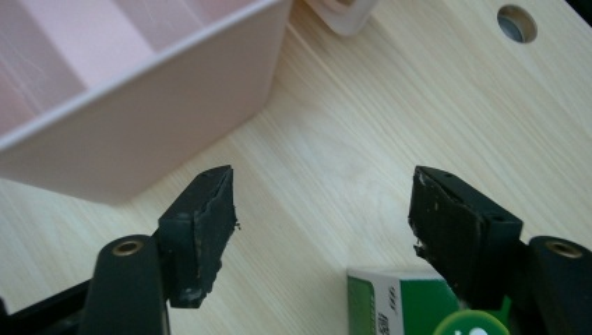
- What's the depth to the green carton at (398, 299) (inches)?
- 6.0 inches
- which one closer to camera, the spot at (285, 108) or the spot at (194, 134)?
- The spot at (194, 134)
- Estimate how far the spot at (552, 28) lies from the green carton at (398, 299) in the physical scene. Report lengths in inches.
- 14.6 inches
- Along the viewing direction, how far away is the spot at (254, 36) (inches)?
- 5.3 inches
